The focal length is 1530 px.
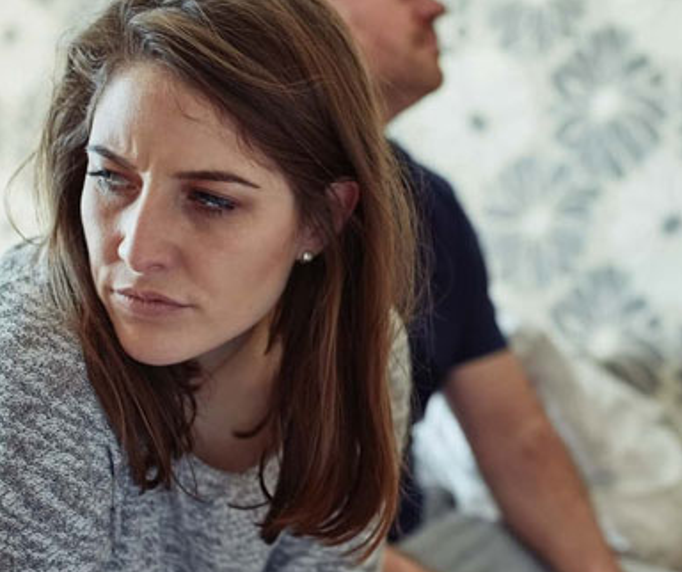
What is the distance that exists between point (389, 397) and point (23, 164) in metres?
0.31

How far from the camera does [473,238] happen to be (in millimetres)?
1740

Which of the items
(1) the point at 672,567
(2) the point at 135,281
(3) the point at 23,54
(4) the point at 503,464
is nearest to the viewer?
(2) the point at 135,281

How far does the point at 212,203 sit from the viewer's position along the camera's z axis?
0.97 meters

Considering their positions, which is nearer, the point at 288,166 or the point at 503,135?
the point at 288,166

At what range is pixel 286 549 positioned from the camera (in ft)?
3.79

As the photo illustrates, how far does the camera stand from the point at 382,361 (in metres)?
1.07

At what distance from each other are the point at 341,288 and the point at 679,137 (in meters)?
1.46

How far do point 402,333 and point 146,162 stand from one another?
34 centimetres

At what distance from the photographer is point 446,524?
193 centimetres

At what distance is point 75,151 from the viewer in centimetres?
102

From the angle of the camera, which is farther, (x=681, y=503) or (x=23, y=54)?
(x=23, y=54)

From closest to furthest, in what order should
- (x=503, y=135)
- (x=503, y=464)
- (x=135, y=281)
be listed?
(x=135, y=281) < (x=503, y=464) < (x=503, y=135)

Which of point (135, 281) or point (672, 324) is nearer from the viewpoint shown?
point (135, 281)

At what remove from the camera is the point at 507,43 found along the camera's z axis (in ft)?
8.34

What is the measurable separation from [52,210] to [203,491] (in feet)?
0.72

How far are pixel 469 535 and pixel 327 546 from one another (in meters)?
0.79

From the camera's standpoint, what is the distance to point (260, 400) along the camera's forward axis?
1080 mm

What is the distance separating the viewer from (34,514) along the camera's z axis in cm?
93

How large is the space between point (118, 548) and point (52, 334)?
169mm

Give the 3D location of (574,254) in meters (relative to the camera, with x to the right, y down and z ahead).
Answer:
(0.38, -0.05, 2.49)

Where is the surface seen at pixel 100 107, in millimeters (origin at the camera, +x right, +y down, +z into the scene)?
(-154, -114, 977)

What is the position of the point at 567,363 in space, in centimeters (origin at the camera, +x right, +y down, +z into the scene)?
(32, 11, 215)
